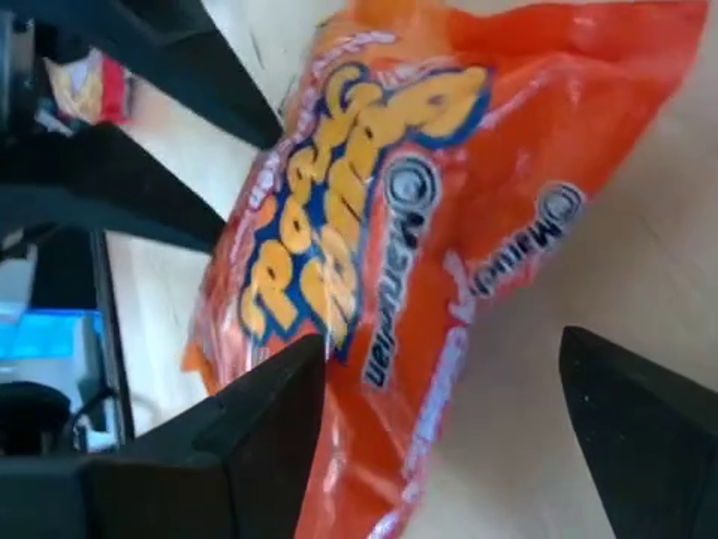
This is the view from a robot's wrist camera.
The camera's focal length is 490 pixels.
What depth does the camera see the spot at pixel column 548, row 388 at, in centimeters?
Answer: That's 11.1 cm.
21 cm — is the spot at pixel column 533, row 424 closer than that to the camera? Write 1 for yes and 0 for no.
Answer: 1
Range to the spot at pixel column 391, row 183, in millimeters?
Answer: The depth is 97 mm.
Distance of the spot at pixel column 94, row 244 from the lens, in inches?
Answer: Approximately 16.4 in.
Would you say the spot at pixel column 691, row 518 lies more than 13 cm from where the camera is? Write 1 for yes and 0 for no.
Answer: 0
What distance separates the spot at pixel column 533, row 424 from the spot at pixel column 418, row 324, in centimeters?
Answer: Roughly 4.3 cm in a straight line.
